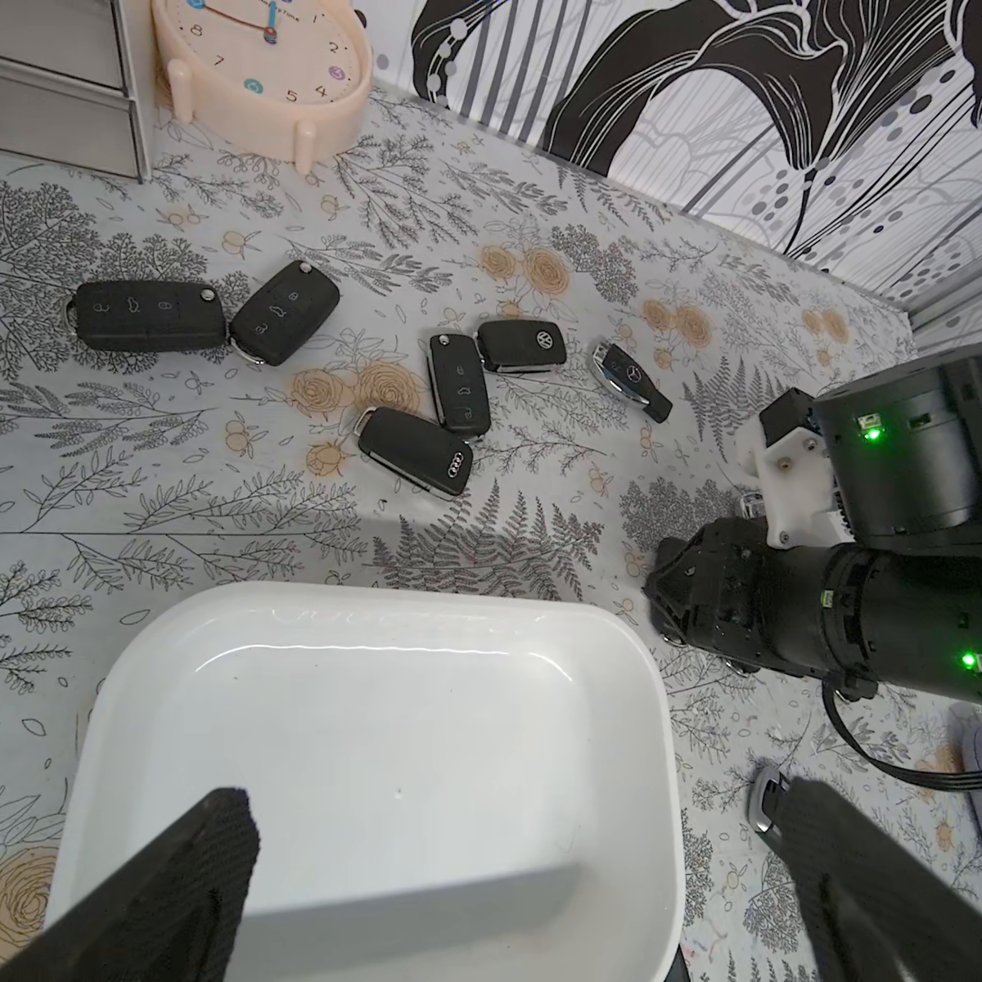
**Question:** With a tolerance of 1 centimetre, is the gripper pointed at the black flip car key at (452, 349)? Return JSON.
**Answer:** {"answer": false}

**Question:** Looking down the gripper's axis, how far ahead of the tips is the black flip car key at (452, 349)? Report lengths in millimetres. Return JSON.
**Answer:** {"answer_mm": 292}

